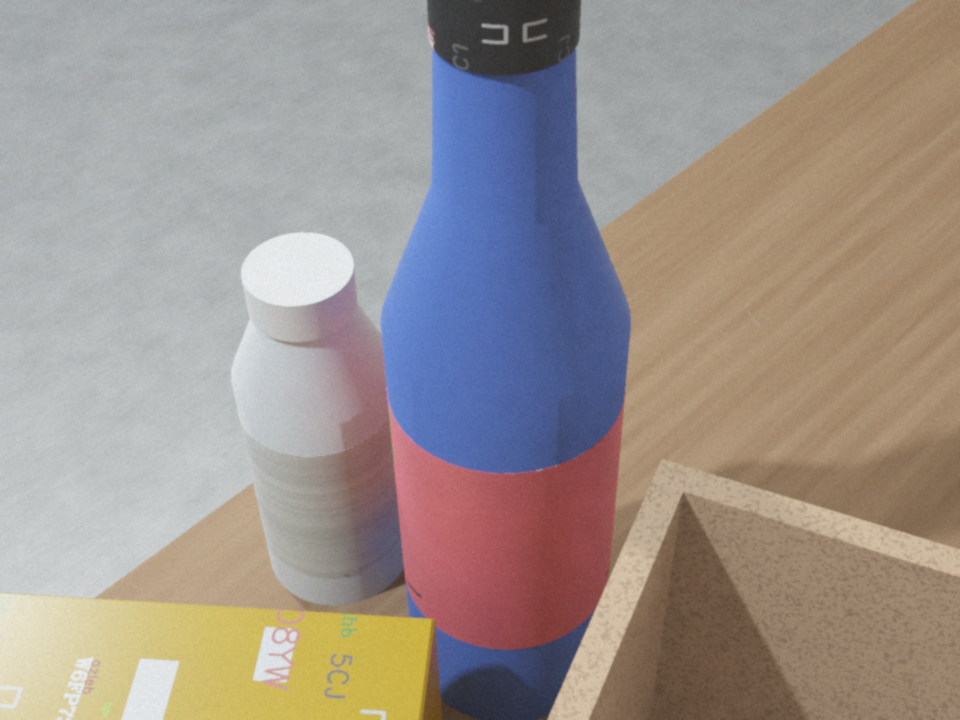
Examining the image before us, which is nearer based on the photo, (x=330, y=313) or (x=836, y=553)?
(x=836, y=553)

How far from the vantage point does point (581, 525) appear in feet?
1.082

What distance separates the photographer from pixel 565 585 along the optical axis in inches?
13.54

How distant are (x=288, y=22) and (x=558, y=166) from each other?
1.883 metres

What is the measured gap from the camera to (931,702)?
308 mm

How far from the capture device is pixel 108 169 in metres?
1.784

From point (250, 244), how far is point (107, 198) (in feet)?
0.749

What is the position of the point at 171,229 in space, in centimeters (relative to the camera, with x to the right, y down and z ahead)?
(-40.2, -17.0, 168.9)

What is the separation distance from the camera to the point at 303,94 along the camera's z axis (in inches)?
75.11

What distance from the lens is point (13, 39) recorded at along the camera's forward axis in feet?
6.666

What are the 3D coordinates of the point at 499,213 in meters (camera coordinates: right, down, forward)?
(0.004, -0.030, 0.268)

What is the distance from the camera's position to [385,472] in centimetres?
38.6

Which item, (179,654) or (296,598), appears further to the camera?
(296,598)

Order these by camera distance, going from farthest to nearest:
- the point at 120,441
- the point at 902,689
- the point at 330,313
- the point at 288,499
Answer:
the point at 120,441, the point at 288,499, the point at 330,313, the point at 902,689

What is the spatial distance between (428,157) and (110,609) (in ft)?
4.897

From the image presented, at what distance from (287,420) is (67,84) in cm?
173.3

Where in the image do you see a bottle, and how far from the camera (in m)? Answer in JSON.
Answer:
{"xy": [317, 422], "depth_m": 0.357}

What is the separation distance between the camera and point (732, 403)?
0.477 m
